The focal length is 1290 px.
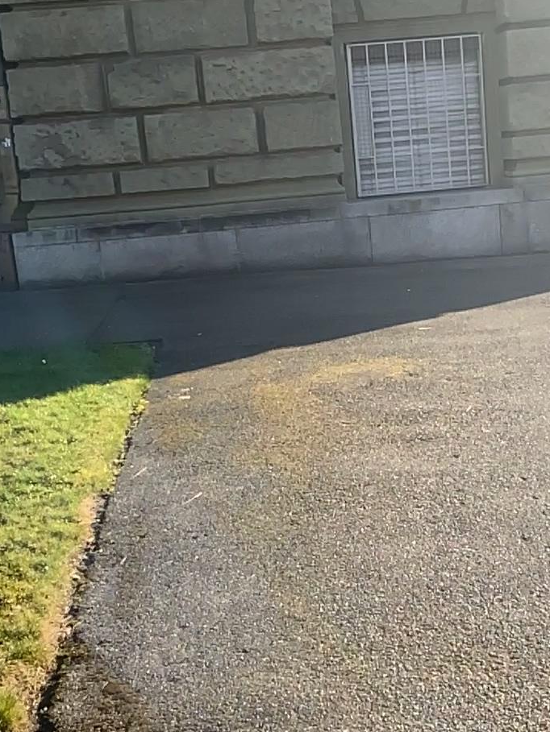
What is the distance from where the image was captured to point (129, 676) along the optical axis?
3.43 metres

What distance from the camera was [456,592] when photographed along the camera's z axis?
375 cm

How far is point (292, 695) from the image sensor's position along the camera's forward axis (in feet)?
10.6

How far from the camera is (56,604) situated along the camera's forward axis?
3892 mm

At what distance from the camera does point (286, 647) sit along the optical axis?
3.52m

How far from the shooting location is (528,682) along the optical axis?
3158 millimetres
